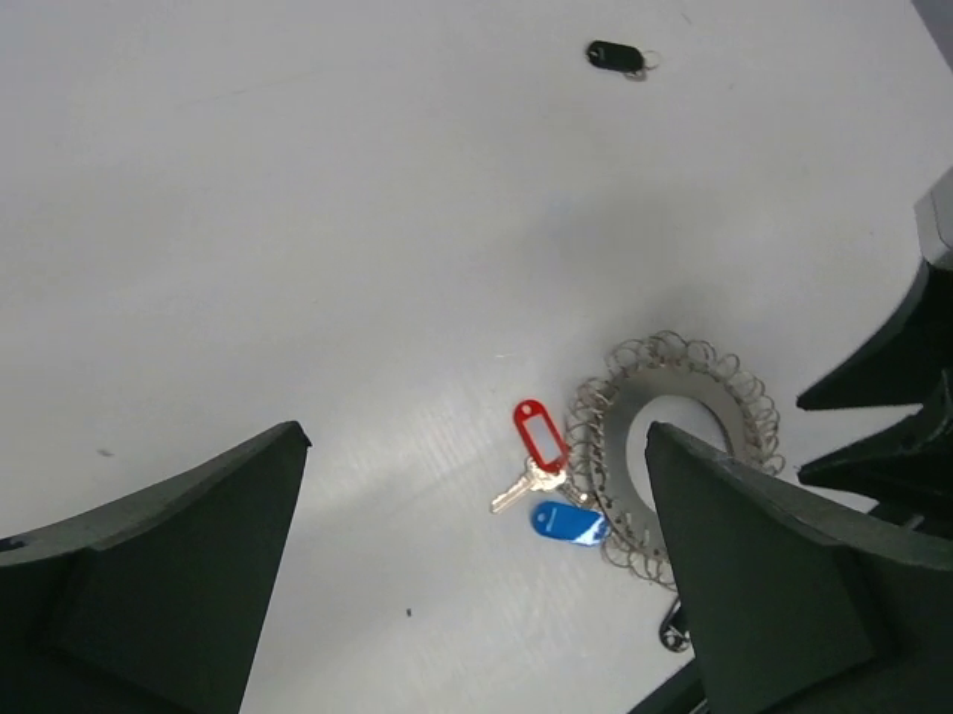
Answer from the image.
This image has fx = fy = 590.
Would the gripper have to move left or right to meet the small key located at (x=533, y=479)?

right

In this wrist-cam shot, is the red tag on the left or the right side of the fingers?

right

